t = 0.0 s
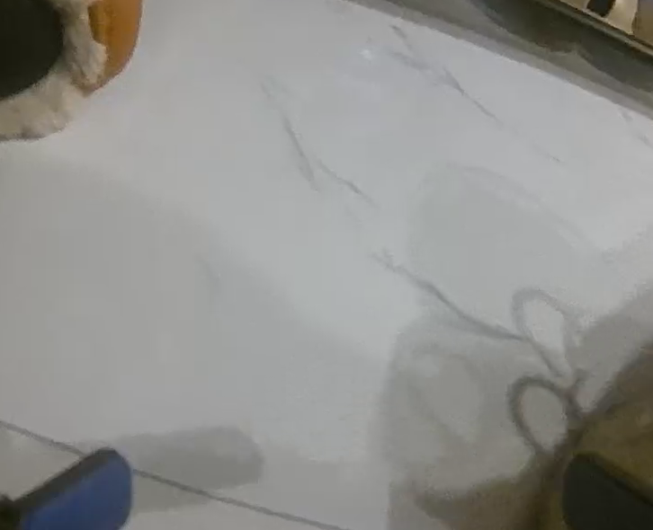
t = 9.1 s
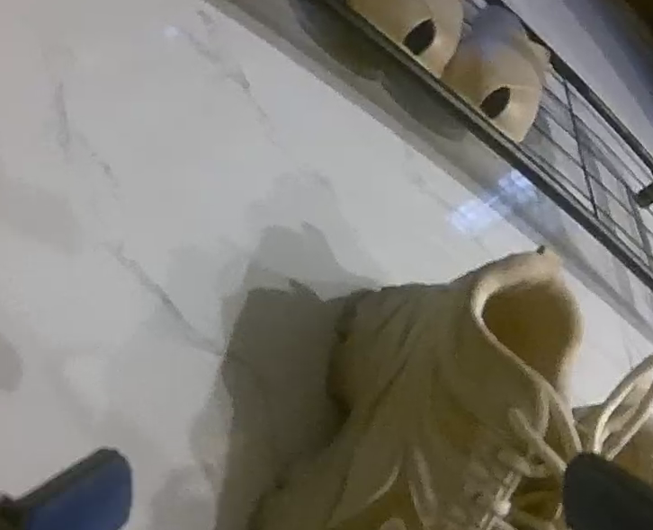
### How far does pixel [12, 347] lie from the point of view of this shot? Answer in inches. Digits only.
9

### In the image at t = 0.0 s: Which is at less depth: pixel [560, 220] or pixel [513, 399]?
pixel [513, 399]

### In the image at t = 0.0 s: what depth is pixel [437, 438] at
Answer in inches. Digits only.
10

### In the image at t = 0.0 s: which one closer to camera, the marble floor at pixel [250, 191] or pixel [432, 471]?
pixel [432, 471]

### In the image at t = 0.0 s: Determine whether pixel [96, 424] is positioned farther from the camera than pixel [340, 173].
nope

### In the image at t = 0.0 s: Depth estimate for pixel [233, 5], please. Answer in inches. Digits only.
16

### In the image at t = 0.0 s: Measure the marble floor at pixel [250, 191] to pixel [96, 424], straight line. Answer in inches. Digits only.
5

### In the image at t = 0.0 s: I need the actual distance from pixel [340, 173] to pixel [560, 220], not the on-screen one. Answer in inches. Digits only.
5

